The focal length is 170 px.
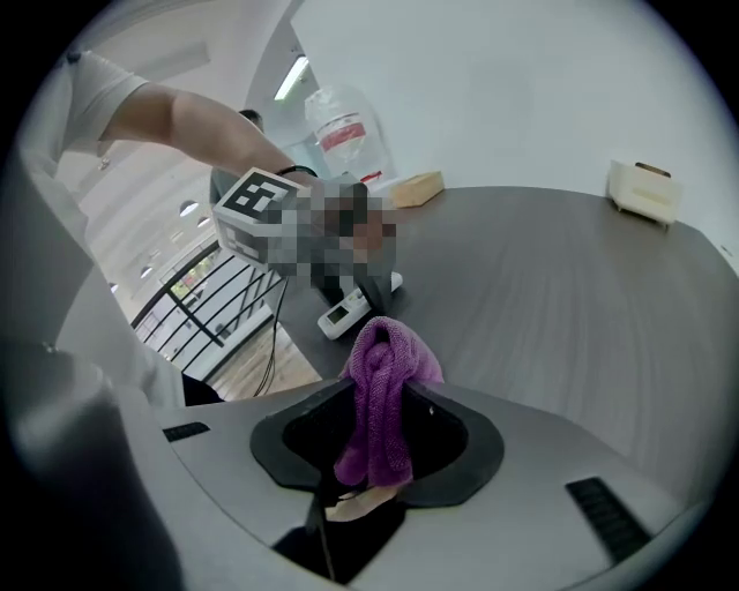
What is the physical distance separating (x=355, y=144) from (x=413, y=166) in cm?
28.2

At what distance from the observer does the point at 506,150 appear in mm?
413

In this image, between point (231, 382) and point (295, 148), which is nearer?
point (231, 382)

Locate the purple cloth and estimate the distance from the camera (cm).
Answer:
[387,345], 10.2 cm

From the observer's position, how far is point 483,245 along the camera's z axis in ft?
0.882

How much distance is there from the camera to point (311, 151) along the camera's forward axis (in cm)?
313.9

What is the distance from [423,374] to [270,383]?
144.1cm

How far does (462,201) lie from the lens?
0.479 meters

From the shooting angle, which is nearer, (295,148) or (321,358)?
(321,358)

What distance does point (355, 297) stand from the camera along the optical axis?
0.240m

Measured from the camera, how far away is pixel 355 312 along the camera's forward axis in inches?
8.66

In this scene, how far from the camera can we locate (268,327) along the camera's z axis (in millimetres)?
1746

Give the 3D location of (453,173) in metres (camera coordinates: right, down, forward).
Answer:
(0.322, -0.490, 0.604)

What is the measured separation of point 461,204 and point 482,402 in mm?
545

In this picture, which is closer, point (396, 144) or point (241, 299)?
point (396, 144)

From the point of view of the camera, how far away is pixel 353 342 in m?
0.203

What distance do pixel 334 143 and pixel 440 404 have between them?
834mm

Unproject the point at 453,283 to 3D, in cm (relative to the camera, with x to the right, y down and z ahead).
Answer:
(10.6, -1.1, 22.5)
